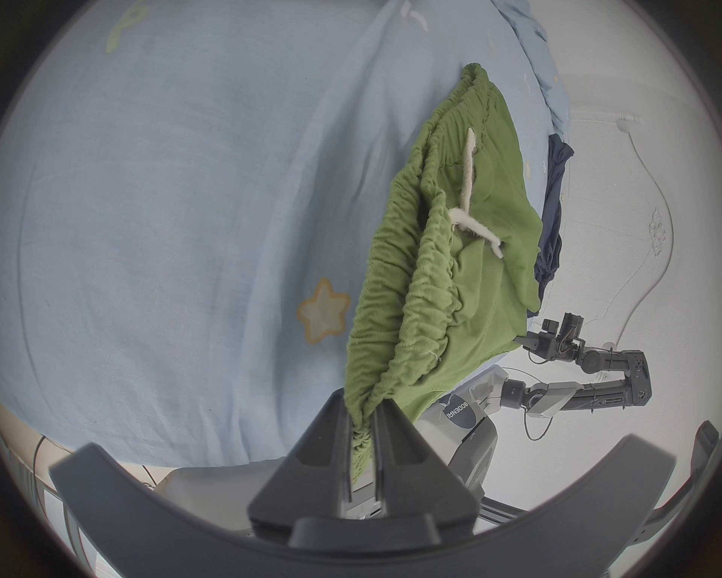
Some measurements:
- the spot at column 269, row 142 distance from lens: 2.6 in
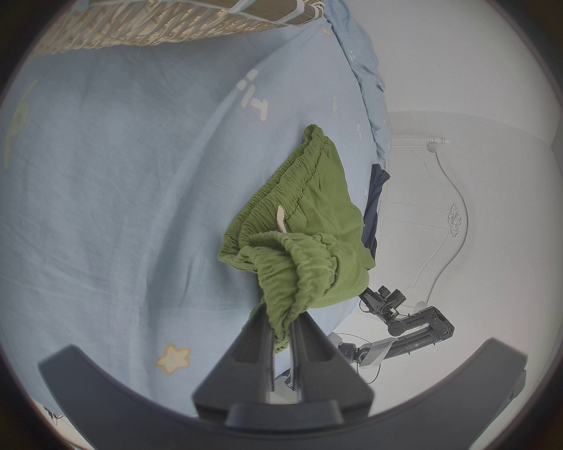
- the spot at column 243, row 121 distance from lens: 4.4 in
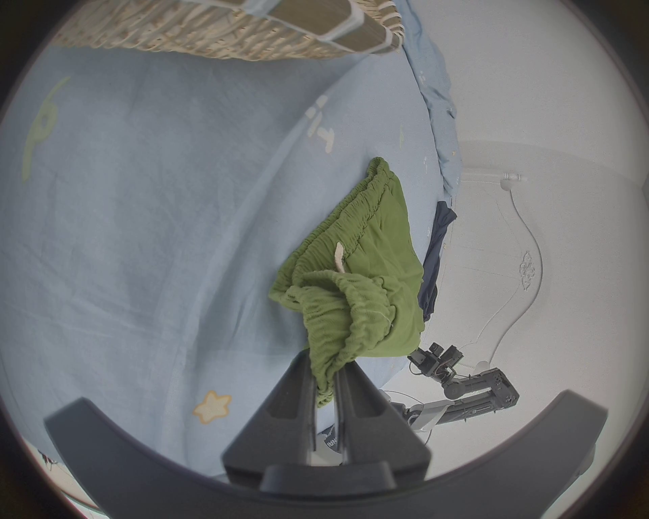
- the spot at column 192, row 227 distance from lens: 3.1 in
